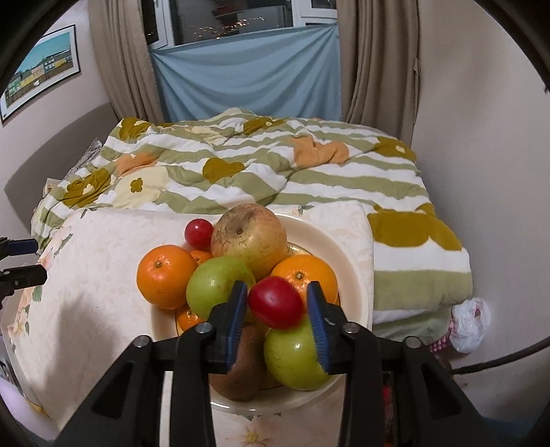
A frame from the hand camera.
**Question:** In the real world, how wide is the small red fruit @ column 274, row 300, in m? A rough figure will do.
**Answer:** roughly 0.03 m

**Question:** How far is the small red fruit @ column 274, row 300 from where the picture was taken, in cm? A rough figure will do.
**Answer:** roughly 11 cm

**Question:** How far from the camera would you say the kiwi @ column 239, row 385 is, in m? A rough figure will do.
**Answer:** roughly 0.12 m

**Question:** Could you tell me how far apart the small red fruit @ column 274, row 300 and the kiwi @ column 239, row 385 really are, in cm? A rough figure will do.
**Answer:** roughly 7 cm

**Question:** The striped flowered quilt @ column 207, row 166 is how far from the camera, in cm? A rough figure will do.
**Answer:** roughly 67 cm

